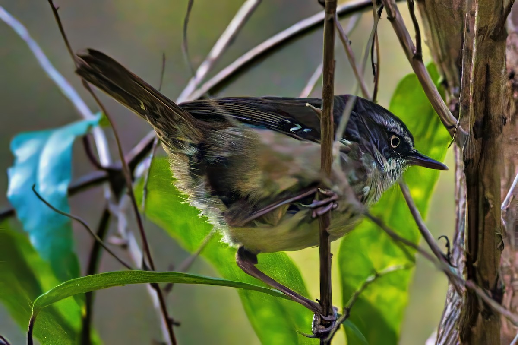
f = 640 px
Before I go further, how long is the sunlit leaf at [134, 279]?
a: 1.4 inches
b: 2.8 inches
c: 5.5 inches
b
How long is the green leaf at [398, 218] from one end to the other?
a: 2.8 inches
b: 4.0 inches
b
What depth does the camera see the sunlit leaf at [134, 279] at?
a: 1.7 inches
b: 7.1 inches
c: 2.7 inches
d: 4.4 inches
b
